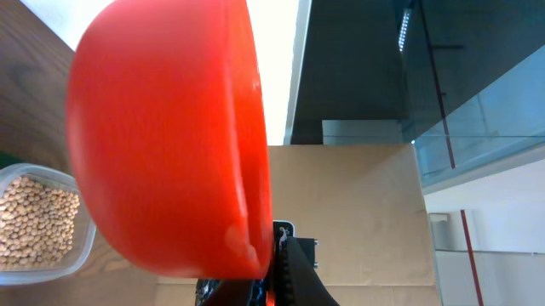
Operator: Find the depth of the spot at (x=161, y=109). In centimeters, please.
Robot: Roughly 6.0 cm.
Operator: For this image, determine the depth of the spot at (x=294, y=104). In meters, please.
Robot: Depth: 0.686 m.
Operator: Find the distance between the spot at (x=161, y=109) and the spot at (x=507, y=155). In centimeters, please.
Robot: Estimated: 216.7 cm.
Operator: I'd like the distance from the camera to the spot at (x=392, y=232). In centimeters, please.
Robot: About 75.7 cm from the camera.
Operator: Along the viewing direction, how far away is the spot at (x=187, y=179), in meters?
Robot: It's roughly 0.061 m from the lens.
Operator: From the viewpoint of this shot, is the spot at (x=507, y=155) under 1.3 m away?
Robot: No
